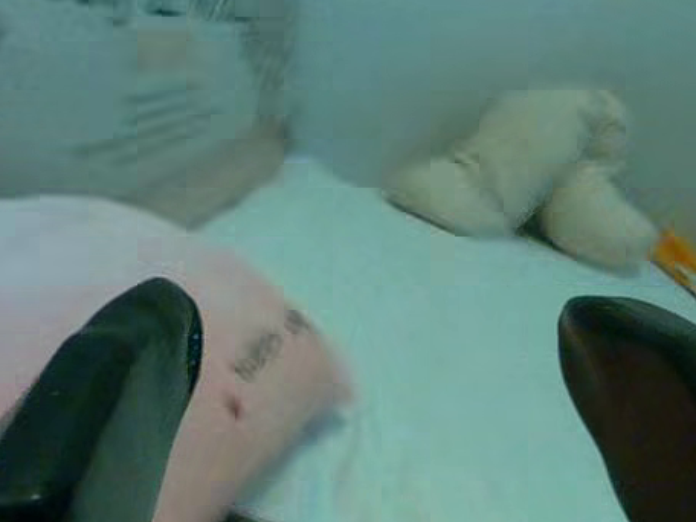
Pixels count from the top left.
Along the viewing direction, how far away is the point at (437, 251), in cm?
Around 84 cm.

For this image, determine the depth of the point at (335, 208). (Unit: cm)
88 cm or so.

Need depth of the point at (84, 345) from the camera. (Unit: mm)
About 74 mm from the camera.

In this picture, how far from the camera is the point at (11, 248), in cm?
About 28 cm.

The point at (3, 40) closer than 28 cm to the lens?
no

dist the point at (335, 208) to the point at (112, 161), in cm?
~35 cm

